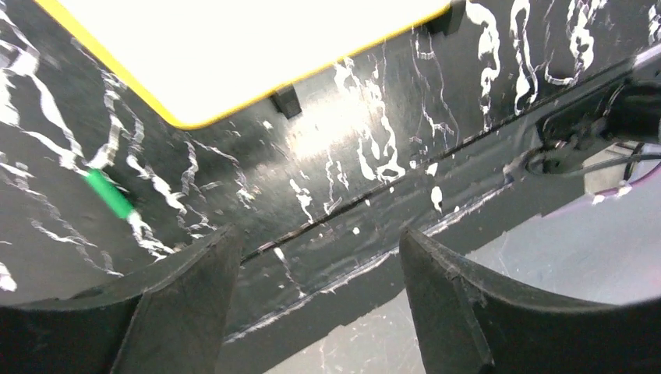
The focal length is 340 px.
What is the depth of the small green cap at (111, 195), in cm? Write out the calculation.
Physical span ≈ 4.3 cm
Endpoints: (88, 170), (129, 215)
Apparent span = sqrt((129 - 88)^2 + (215 - 170)^2) = 61 px
Depth = focal length * physical span / apparent span = 340 * 4.3 / 61 = 24.0 cm
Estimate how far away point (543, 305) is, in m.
0.060
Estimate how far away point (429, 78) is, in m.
0.302
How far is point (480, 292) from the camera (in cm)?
7.6
